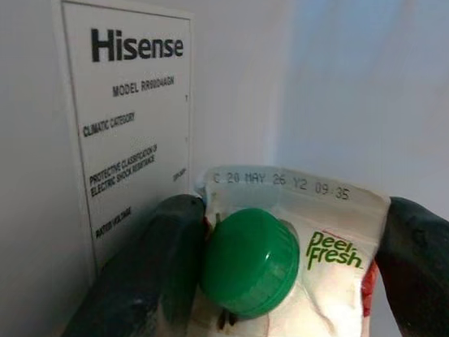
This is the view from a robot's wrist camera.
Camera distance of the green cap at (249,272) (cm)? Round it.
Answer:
Roughly 8 cm from the viewpoint.
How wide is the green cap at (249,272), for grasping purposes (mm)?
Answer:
Close to 23 mm.
